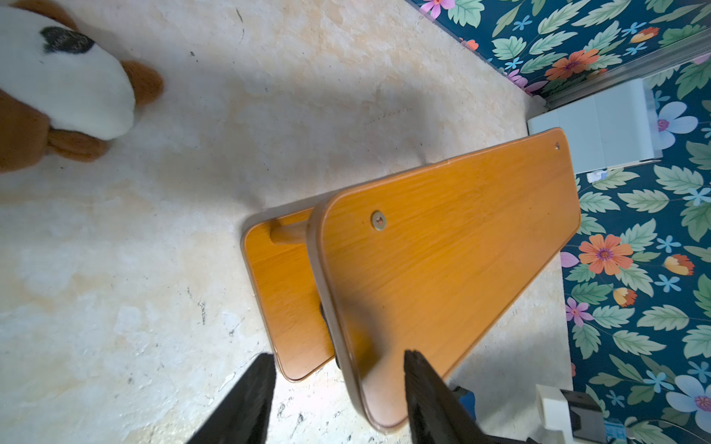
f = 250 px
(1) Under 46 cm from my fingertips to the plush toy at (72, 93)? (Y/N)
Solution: Y
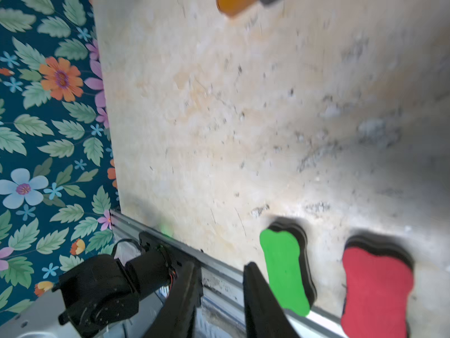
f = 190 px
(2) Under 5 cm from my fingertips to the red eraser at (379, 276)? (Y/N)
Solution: N
